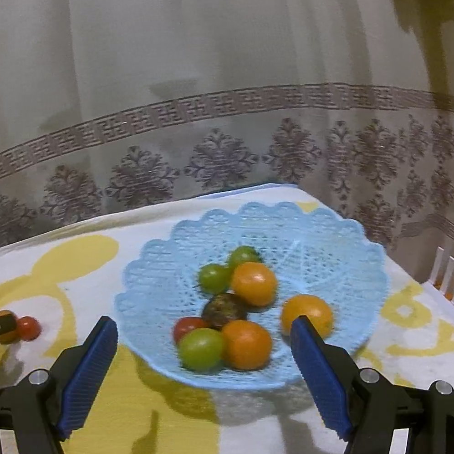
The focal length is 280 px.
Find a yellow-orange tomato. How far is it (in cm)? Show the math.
Location: (253, 283)
Endpoints: (231, 279), (276, 287)
Apparent size = √((276 − 231)² + (287 − 279)²) = 46 px
True size ≈ 3.9 cm
Depth = focal length × true size ÷ apparent size = 280 × 3.9 ÷ 46 = 23.7 cm
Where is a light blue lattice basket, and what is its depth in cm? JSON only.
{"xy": [319, 252], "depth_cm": 25.5}
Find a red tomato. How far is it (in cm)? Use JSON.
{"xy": [28, 326], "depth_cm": 25.1}
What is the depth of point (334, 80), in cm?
38.0
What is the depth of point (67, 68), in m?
0.384
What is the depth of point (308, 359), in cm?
9.1
